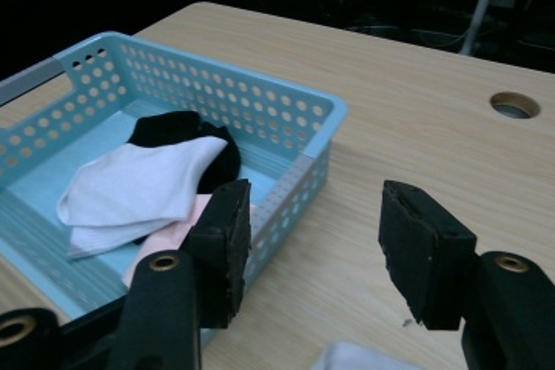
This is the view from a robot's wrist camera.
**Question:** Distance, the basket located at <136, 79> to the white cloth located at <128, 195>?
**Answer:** That's roughly 7.1 in.

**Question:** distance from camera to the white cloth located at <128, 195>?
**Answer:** Approximately 10.5 in.

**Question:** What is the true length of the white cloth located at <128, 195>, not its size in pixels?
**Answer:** Maybe 5.7 in.

